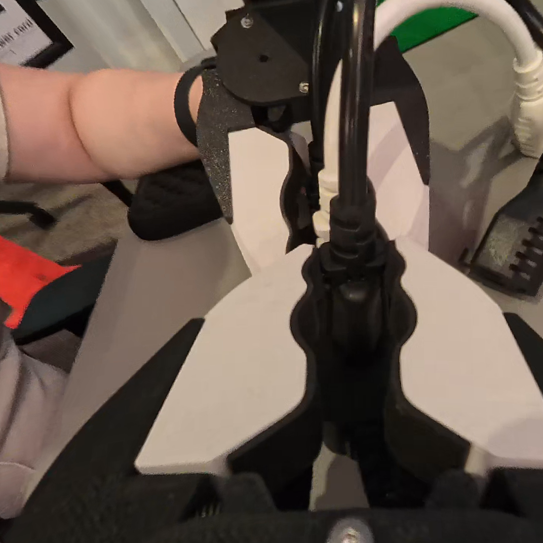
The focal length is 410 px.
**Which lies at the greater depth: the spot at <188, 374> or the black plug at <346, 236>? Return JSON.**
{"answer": "black plug at <346, 236>"}

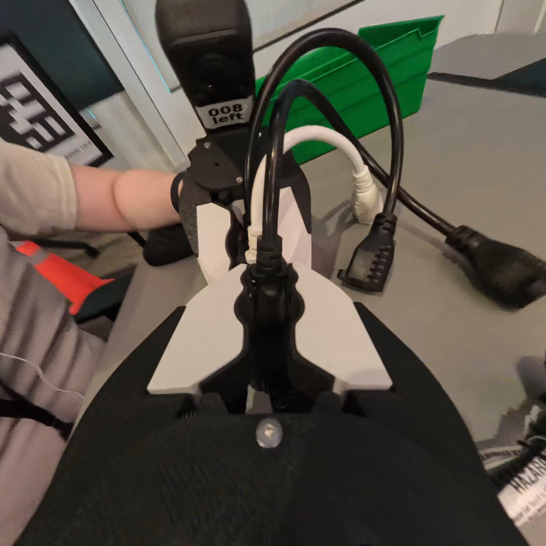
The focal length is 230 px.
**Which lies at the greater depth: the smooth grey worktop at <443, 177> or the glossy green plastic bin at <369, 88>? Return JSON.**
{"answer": "glossy green plastic bin"}

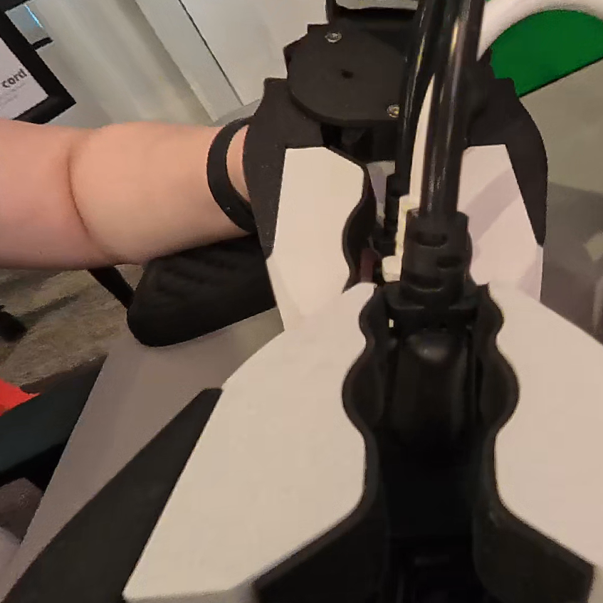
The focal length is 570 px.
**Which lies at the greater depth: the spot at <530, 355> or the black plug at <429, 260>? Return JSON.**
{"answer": "black plug at <429, 260>"}

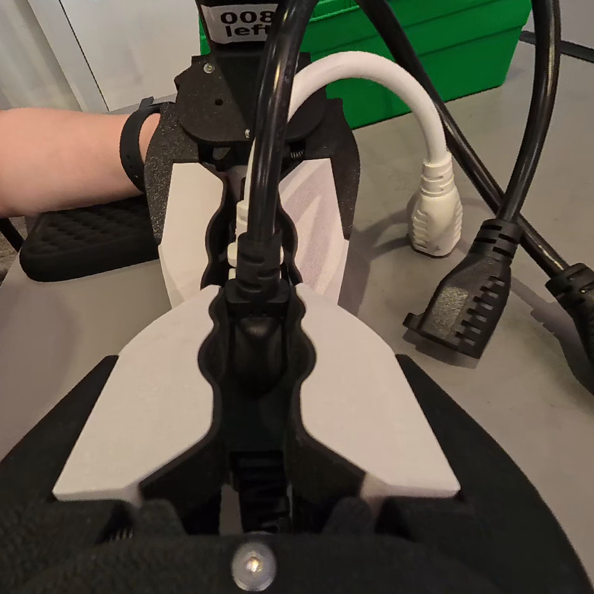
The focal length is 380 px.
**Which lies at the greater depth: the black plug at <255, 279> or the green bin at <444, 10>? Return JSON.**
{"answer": "green bin"}

